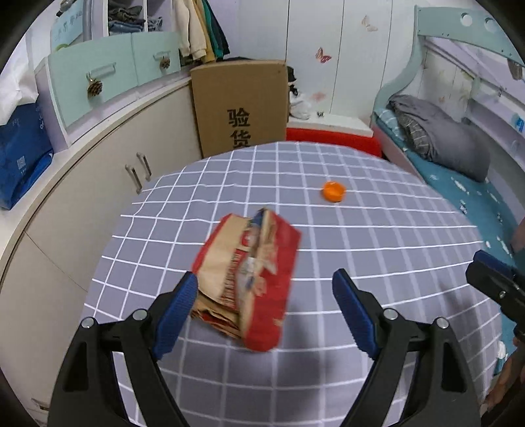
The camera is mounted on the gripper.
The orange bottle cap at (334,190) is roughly 0.03 metres across.
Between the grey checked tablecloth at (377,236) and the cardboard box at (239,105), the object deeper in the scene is the cardboard box.
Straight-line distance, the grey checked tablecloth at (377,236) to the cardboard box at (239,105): 0.86 metres.
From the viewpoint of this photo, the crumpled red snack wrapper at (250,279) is 0.14 metres away.
